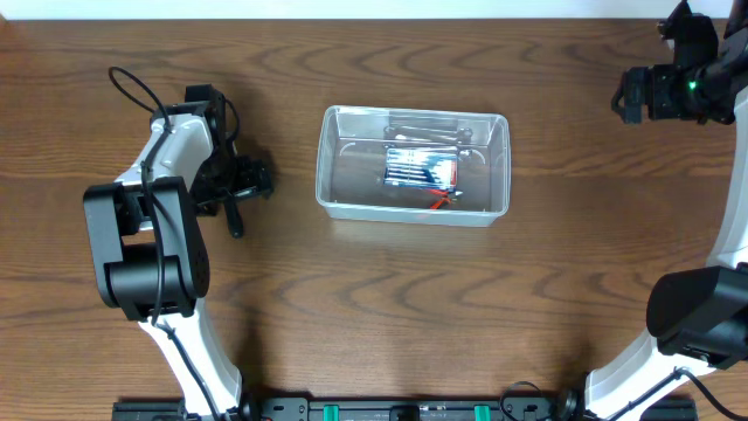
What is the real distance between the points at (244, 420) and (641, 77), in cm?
66.3
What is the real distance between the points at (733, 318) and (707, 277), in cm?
7.2
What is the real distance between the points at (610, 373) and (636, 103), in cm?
33.1
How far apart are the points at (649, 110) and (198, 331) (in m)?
0.59
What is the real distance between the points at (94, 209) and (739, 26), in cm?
67.0
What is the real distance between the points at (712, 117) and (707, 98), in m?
0.07
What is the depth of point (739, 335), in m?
0.47
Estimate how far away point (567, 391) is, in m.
0.72
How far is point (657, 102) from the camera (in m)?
0.64
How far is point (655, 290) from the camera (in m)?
0.53
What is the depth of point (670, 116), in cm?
64.0
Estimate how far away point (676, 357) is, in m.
0.52
